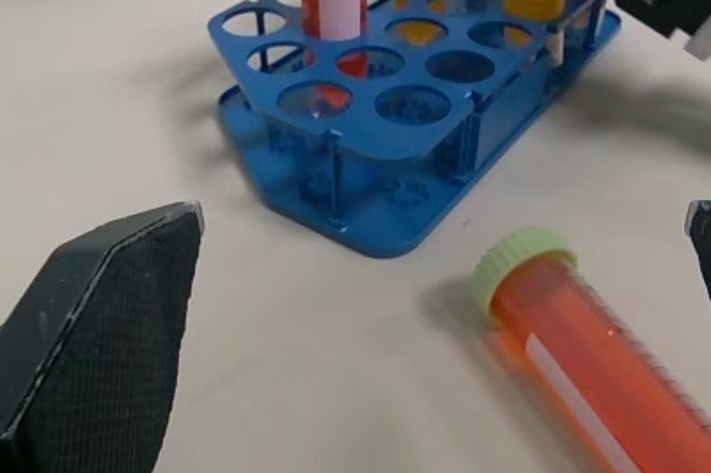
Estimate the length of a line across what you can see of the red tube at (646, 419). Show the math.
Physical size ≈ 2.8 cm
Edge pixels: (598, 458), (681, 392)
Size in pixels = √((681 − 598)² + (458 − 392)²) = 106 px
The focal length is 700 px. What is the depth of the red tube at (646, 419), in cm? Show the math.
Depth = focal length × physical size ÷ size in pixels = 700 × 2.8 ÷ 106 = 18.5 cm
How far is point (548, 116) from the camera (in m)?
0.329
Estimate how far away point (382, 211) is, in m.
0.265
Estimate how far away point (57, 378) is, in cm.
6.1
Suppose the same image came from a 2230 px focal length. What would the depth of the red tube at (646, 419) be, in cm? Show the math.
Depth = focal length × physical size ÷ size in pixels = 2230 × 2.8 ÷ 106 = 58.9 cm
